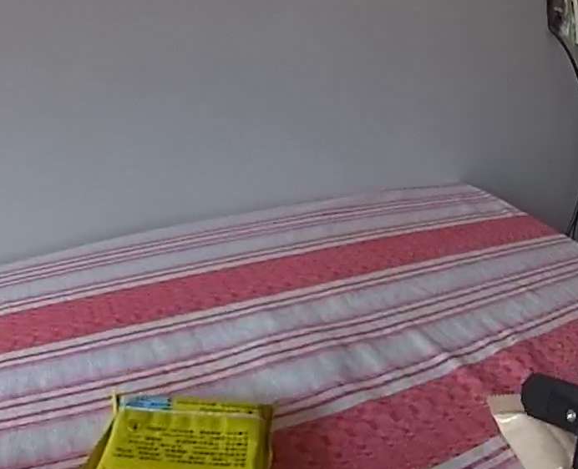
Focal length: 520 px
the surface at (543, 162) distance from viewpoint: 742 millimetres
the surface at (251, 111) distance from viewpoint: 468 millimetres
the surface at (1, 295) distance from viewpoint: 335 millimetres
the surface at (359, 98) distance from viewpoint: 525 millimetres
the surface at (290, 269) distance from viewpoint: 389 millimetres
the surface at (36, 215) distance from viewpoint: 395 millimetres
